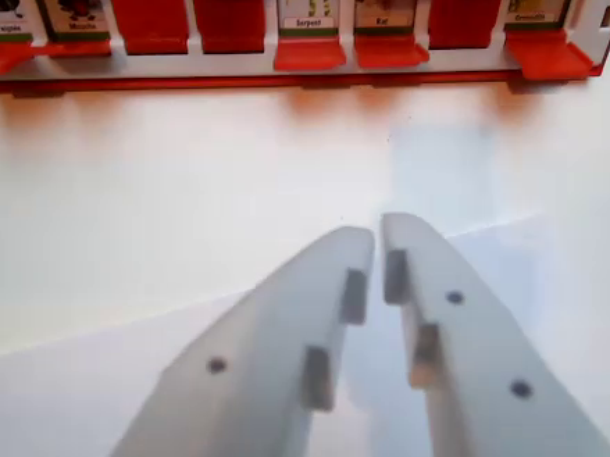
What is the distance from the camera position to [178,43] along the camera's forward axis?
19.5 cm

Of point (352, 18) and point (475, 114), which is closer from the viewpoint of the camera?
point (352, 18)

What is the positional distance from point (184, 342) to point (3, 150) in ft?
0.379

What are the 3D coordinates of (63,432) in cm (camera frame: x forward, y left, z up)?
(20.3, 9.4, -7.9)

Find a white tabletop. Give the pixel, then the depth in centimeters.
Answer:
[86,209], 21.2 centimeters

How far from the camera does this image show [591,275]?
20.4cm

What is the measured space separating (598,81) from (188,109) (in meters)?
0.188

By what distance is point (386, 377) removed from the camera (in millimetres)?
199

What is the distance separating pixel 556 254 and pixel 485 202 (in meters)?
0.037

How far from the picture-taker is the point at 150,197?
212 mm

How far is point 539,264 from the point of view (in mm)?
205

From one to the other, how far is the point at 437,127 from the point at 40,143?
17.6cm

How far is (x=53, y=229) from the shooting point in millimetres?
212

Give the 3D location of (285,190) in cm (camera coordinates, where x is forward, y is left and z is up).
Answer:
(21.1, 0.9, 1.7)

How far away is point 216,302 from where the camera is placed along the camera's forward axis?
0.207 meters

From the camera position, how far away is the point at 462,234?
8.17 inches

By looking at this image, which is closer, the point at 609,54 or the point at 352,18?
the point at 352,18
